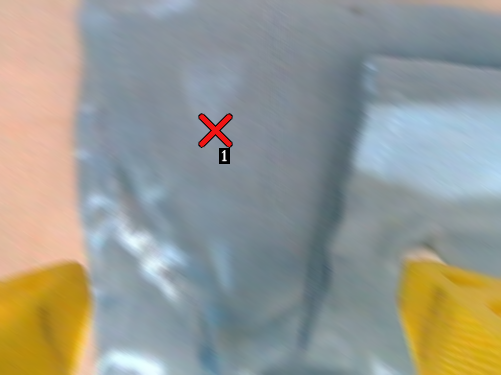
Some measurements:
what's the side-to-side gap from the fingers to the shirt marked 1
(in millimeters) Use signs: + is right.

-8

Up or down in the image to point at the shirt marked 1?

up

